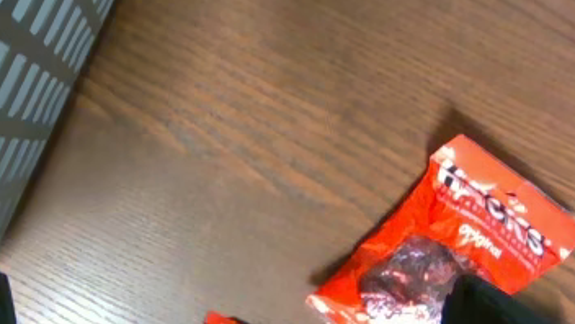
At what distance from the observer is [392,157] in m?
0.396

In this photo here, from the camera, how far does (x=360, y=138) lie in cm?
39.3

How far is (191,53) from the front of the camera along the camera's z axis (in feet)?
1.238

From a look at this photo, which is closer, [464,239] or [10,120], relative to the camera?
[10,120]

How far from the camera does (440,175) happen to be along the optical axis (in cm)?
37.9

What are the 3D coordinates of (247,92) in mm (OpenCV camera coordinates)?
(-30, -50, 382)

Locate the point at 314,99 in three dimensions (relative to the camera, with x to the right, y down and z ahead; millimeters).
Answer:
(18, -46, 389)

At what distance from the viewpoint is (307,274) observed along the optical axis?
386mm

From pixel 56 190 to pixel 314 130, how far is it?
0.189m

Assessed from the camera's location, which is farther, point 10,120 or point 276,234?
point 276,234

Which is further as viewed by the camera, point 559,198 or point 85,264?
point 559,198

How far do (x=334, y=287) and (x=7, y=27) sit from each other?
0.871ft

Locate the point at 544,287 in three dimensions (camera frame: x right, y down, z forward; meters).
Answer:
(0.181, 0.088, 0.410)

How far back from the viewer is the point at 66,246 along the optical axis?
1.187 feet

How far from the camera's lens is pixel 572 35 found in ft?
1.373

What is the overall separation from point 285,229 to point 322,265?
0.119 ft

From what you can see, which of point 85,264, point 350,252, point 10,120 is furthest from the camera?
point 350,252

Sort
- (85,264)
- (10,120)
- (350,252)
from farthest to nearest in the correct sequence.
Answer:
(350,252)
(85,264)
(10,120)

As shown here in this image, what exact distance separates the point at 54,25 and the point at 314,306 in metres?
0.257

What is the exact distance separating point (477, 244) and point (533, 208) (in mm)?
49

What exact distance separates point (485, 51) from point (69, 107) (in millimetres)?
309

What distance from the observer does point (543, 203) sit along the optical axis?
38.3 centimetres

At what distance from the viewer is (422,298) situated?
36.6cm
